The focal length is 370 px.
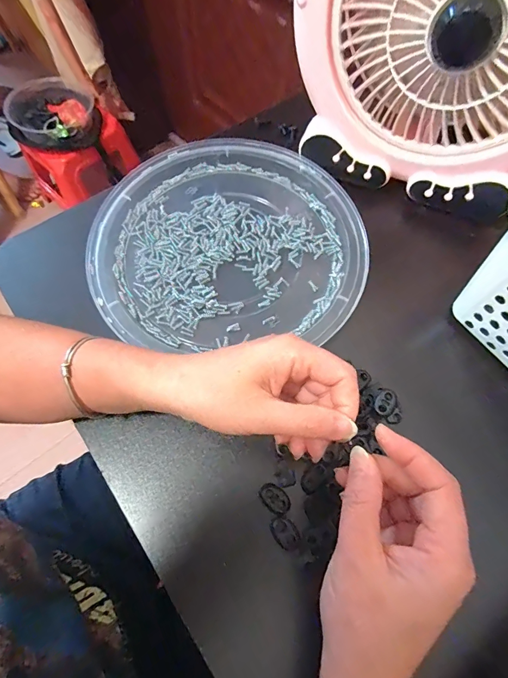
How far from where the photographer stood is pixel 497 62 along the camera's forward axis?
10.44 inches

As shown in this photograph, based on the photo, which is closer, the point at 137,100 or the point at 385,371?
the point at 385,371

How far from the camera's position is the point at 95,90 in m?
1.18

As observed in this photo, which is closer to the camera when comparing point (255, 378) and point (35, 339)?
point (255, 378)

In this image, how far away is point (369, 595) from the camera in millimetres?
173

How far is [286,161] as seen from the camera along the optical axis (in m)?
0.37

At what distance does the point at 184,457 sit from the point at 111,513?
0.437 ft

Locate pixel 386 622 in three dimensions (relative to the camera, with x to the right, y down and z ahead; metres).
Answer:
(0.059, 0.127, 0.166)

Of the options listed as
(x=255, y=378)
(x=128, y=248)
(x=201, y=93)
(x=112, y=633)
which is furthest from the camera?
(x=201, y=93)

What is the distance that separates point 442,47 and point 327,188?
130mm

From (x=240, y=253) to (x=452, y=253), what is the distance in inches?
8.30

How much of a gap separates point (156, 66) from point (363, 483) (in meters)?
1.53

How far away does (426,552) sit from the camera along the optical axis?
0.17m

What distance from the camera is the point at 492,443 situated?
13.48 inches

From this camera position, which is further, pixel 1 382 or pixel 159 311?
pixel 159 311

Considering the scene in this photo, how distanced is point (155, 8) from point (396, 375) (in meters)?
1.36

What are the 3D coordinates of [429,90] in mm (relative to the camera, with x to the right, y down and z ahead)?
(140, -198, 296)

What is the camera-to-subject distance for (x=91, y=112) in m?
1.11

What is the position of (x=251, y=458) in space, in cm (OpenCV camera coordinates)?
(-0.3, 12.0, 37.1)

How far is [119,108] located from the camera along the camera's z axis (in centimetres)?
125.9

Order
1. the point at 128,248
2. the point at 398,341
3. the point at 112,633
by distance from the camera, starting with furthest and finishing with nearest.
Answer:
the point at 398,341 > the point at 128,248 > the point at 112,633

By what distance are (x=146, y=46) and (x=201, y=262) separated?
1.30m

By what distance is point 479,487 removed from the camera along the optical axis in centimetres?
33.3
